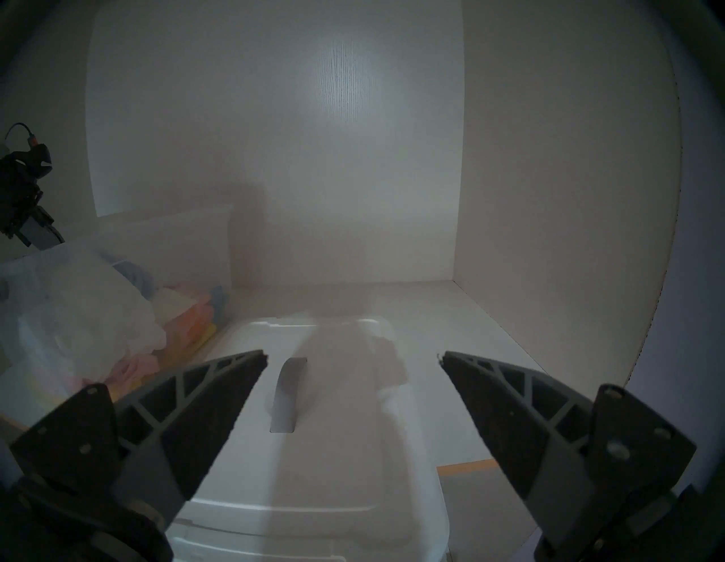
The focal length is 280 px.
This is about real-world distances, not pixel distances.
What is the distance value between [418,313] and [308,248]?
324mm

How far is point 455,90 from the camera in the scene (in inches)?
23.11

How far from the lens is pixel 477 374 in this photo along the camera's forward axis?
0.088 metres

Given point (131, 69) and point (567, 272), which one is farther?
point (131, 69)

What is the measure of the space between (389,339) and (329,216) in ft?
1.184

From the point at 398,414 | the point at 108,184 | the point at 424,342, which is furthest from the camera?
the point at 108,184

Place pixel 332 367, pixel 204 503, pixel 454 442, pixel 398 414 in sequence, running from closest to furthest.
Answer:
pixel 204 503 → pixel 454 442 → pixel 398 414 → pixel 332 367

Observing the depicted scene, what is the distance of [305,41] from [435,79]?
0.304 m

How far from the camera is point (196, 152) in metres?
0.606

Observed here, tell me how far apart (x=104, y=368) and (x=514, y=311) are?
604 millimetres

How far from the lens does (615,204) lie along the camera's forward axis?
0.249 meters

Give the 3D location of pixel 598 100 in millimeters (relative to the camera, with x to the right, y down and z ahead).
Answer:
(271, -200, 243)

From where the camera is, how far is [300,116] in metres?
0.595

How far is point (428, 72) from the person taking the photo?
1.876ft

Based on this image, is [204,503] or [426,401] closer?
[204,503]

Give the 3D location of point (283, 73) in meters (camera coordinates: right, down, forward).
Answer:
(-0.166, -0.453, 0.559)

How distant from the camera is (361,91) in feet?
1.910

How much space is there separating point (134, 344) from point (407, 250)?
60.0 cm

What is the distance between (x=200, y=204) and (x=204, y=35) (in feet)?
1.318

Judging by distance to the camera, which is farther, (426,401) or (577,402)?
(426,401)

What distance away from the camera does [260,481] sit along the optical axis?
226 mm

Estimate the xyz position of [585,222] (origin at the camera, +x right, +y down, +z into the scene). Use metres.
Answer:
(0.275, -0.066, 0.297)

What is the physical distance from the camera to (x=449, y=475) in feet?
0.791
